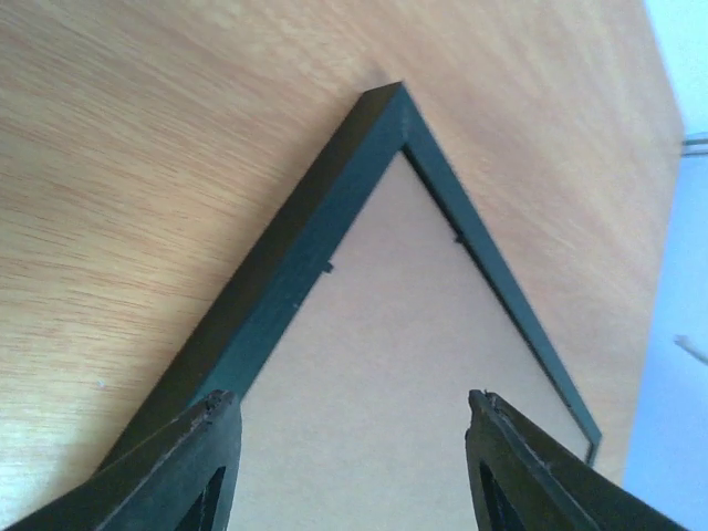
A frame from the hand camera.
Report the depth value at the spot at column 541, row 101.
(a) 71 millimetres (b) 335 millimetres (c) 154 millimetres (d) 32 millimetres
b
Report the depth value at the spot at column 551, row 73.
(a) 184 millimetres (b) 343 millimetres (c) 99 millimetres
b
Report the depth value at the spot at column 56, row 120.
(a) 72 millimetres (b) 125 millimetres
b
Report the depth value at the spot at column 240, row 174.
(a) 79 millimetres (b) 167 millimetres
b
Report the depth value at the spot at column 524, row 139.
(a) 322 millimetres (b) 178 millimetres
a
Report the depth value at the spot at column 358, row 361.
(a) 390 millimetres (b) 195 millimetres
b
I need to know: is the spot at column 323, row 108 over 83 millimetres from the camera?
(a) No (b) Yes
b
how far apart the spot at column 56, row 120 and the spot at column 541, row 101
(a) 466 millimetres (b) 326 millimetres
b
